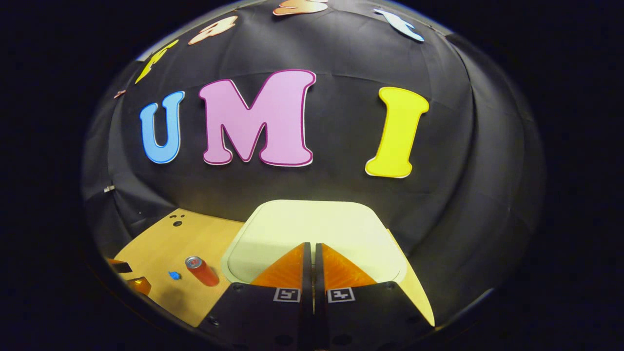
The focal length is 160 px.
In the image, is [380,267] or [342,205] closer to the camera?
[380,267]

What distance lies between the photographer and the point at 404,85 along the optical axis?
29.7cm

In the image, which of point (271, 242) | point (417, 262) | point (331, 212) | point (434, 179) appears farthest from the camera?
point (417, 262)

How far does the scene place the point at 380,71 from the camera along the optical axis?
29.0cm

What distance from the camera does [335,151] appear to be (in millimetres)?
413

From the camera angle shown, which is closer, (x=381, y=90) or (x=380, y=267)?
(x=380, y=267)

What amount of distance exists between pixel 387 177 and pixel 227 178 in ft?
1.68

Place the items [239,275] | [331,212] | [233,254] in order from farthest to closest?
[331,212] → [233,254] → [239,275]

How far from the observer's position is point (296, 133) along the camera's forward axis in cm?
39.1

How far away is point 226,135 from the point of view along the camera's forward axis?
1.288ft

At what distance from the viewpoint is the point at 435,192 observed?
0.45 m

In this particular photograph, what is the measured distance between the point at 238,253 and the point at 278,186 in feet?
1.12

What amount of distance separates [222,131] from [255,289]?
45.8cm

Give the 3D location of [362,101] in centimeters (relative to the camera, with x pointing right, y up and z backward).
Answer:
(13.1, 23.1, -33.9)

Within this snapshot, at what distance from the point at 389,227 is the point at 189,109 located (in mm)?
877

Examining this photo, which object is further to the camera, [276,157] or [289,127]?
[276,157]

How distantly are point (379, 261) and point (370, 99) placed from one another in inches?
15.62

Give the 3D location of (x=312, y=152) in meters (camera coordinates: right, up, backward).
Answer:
(0.003, 0.085, -0.418)

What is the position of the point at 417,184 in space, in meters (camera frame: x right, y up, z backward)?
(0.355, -0.015, -0.441)

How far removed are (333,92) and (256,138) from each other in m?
0.25

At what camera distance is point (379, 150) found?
40.0 cm

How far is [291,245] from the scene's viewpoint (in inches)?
6.93

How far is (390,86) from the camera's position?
0.31 meters
